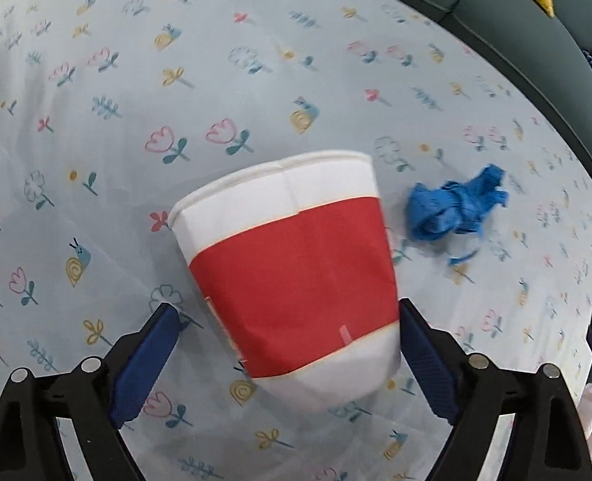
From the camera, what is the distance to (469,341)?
148 mm

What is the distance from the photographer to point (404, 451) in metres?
0.132

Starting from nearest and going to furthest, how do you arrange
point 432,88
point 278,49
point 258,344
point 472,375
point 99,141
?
point 472,375 → point 258,344 → point 99,141 → point 278,49 → point 432,88

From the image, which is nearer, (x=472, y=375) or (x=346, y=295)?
(x=472, y=375)

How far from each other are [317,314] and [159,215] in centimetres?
8.1

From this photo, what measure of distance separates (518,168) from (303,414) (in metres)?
0.229

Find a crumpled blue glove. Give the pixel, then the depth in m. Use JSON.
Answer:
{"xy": [454, 207], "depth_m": 0.133}

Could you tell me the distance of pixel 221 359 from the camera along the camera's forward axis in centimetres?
11.9

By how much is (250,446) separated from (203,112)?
0.551 feet

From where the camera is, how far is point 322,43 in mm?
151

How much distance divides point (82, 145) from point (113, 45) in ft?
0.231

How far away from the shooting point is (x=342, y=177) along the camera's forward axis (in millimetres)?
107

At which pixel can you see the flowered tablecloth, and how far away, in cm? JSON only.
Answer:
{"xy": [93, 113], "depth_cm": 11.6}

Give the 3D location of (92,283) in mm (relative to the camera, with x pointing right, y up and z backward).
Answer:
(-93, -22, -110)

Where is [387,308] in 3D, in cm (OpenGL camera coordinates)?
(3.4, -2.6, -10.2)

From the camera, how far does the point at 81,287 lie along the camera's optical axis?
0.354 feet

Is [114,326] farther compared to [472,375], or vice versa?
[114,326]

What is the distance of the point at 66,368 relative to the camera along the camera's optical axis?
10.0cm

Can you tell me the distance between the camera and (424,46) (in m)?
0.172
